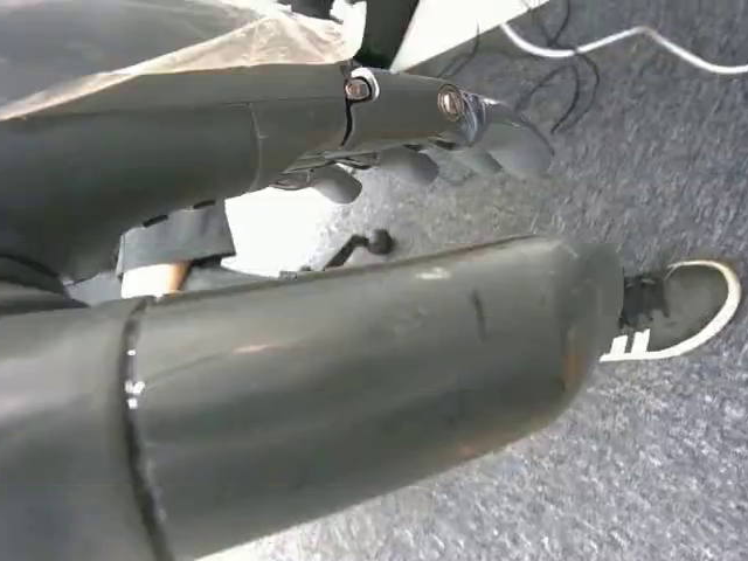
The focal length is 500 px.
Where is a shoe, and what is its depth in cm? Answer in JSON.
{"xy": [683, 298], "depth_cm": 53.0}
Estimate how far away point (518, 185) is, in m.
0.81
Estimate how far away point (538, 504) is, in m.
0.64
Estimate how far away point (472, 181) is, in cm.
90.3
